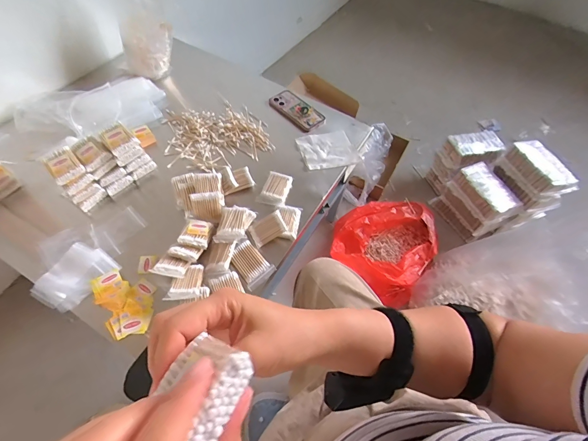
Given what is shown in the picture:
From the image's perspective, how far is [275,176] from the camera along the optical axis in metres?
0.78

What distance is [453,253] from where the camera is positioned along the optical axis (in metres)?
1.09

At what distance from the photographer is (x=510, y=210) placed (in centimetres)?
106.3

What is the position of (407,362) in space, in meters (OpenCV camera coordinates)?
(0.099, 0.123, 0.287)

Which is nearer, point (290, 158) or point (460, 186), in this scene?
point (290, 158)

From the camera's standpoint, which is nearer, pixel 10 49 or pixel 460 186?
pixel 10 49

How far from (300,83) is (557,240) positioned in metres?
1.15

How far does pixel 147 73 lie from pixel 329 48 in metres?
1.15

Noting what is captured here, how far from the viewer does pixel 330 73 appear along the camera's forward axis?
1.76m

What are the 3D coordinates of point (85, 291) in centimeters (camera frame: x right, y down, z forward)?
(-38.5, 13.1, 60.9)

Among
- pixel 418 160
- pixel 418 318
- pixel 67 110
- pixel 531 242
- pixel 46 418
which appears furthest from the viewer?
pixel 418 160

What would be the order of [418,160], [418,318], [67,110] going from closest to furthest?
[418,318]
[67,110]
[418,160]

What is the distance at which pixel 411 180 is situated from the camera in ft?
4.47

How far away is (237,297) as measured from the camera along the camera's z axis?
246 mm

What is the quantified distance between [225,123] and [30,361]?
3.242ft

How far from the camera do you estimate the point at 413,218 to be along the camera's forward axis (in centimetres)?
117.8

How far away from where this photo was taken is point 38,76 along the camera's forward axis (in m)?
0.85

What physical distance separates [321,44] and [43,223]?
1.55 meters

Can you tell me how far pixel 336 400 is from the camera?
1.040ft

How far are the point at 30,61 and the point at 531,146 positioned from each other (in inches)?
59.04

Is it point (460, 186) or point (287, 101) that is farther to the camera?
point (460, 186)

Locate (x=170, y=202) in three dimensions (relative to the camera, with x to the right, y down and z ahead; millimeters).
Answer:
(-293, -41, 780)

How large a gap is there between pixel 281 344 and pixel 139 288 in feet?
1.58
